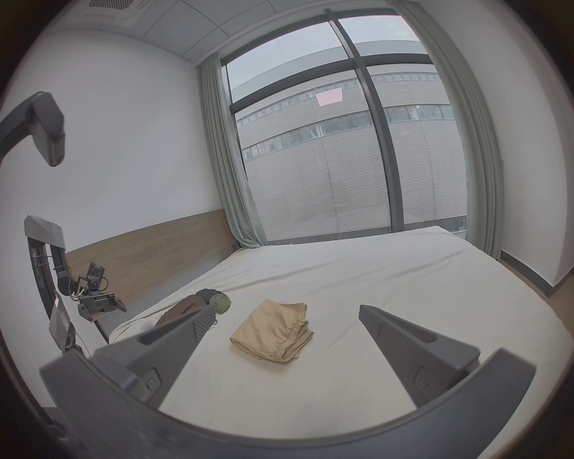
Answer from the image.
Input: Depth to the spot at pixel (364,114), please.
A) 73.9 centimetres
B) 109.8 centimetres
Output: B)
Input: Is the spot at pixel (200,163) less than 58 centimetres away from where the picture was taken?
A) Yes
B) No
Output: B)
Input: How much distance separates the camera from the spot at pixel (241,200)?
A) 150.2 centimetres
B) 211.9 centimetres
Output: A)
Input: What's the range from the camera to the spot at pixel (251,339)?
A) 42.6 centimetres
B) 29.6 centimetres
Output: A)
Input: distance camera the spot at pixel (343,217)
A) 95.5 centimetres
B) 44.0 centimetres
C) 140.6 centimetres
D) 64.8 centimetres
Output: C)
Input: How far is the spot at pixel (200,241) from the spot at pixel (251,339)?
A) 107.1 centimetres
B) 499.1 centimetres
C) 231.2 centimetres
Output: A)
